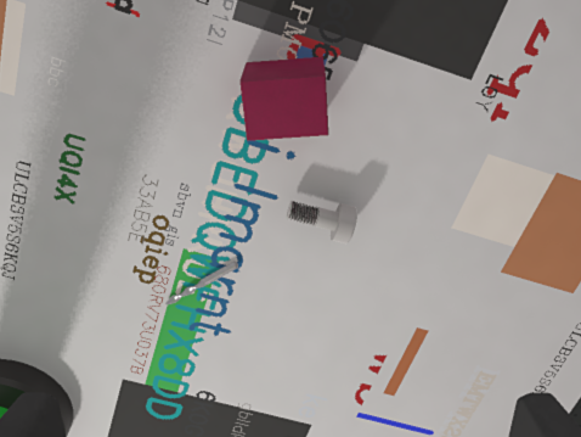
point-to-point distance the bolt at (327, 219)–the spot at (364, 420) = 17.9 cm
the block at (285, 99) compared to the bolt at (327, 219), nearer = the block
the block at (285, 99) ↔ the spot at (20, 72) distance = 15.1 cm
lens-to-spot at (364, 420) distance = 44.6 cm
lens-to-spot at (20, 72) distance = 32.9 cm
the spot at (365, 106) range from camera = 33.6 cm
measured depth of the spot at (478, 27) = 31.5 cm
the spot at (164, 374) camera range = 42.8 cm
